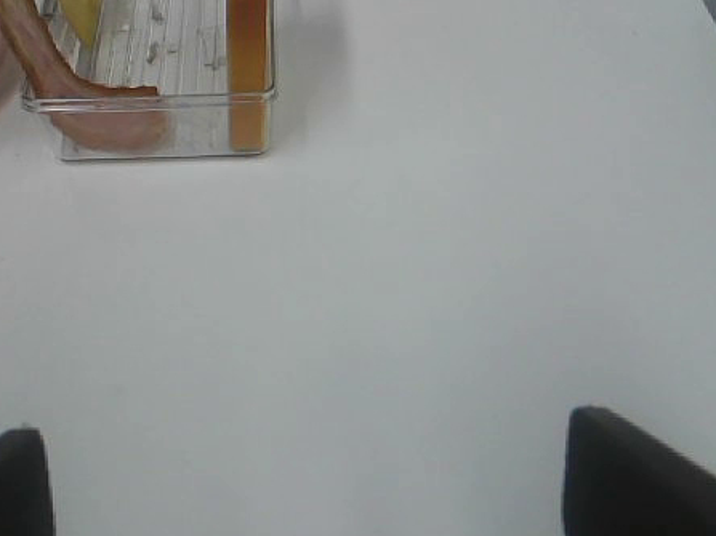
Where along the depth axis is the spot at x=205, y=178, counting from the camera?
Roughly 0.443 meters.
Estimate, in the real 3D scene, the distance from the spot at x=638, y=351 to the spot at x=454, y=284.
My estimate is 0.091 meters.
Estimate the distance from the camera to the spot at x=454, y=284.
The depth is 0.411 meters.
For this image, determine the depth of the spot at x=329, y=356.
The depth is 0.382 meters.
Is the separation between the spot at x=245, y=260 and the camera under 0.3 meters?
no
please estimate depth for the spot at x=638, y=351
0.394 meters.
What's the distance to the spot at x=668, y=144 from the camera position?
Close to 0.476 meters.
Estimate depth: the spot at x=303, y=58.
Its depth is about 0.504 meters.
